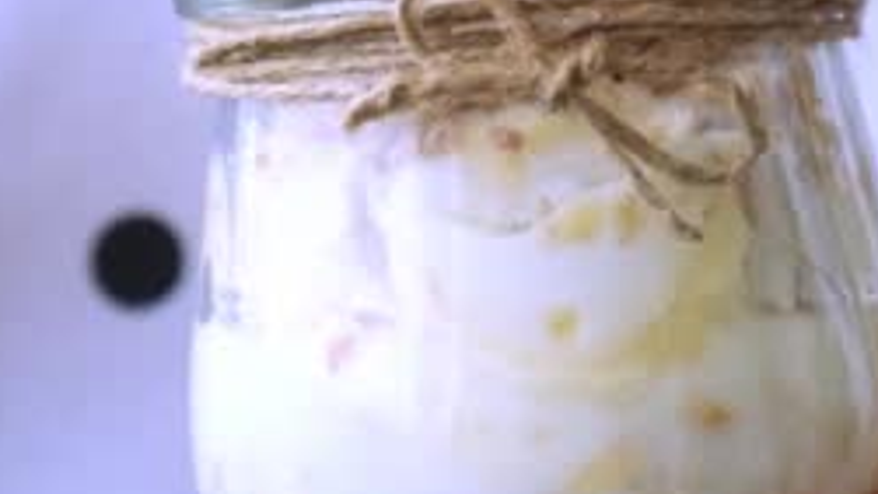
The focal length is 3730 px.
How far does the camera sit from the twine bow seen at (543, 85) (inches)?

Around 16.7 in.

